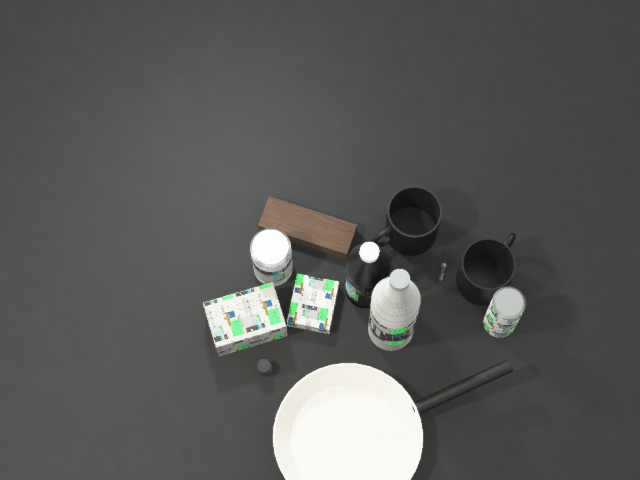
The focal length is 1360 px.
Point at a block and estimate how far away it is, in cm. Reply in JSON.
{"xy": [309, 227], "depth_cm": 229.7}
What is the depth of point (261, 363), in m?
2.225
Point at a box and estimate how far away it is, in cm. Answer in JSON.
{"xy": [313, 303], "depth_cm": 226.1}
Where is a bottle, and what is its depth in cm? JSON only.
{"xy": [394, 311], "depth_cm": 206.6}
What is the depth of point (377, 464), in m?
2.203
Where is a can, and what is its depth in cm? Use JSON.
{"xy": [271, 256], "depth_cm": 218.8}
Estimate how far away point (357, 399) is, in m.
2.236
